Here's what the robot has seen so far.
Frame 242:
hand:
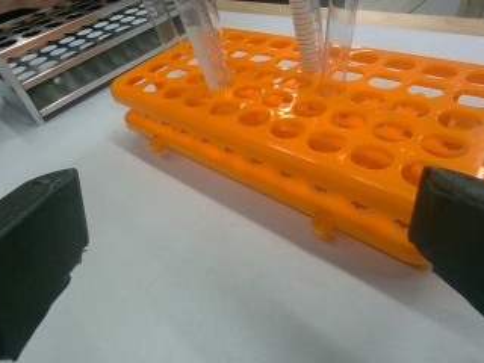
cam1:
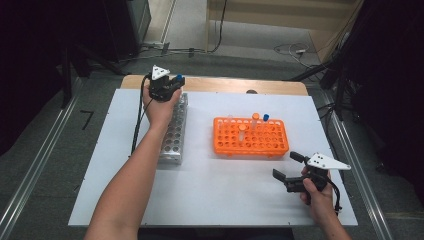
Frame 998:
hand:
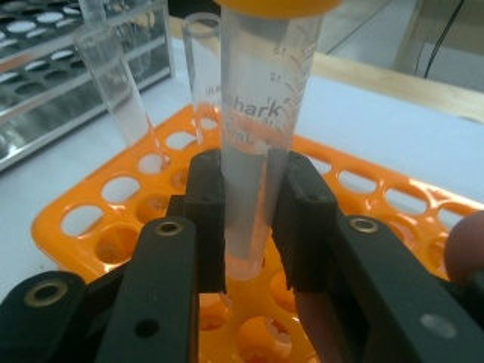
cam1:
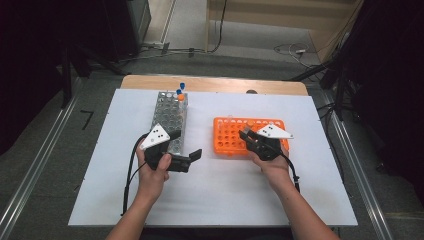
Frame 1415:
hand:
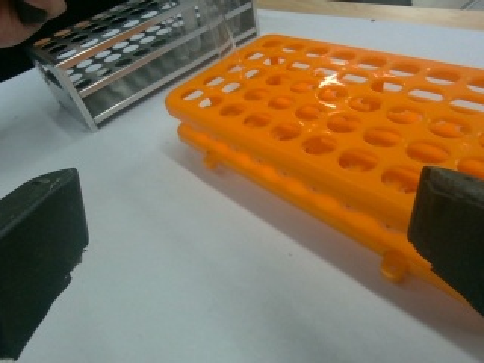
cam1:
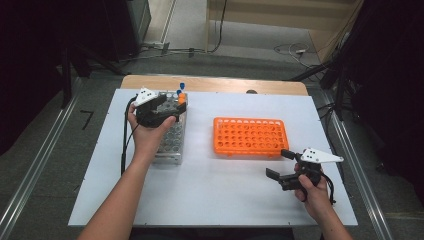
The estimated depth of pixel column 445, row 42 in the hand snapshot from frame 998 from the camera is 126 centimeters.
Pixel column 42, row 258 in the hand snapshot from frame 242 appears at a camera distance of 7 centimeters.
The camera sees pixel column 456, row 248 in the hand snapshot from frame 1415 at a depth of 8 centimeters.
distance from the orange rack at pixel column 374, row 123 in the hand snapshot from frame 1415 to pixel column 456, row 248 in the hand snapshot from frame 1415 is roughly 12 centimeters
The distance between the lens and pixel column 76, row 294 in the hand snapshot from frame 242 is 17 centimeters.
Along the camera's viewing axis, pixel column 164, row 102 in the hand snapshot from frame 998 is 29 centimeters out.
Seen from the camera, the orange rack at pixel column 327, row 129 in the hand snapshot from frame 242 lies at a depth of 17 centimeters.
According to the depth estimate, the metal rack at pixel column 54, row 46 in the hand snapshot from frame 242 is 32 centimeters from the camera.
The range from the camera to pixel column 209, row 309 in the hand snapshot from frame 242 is 16 centimeters.
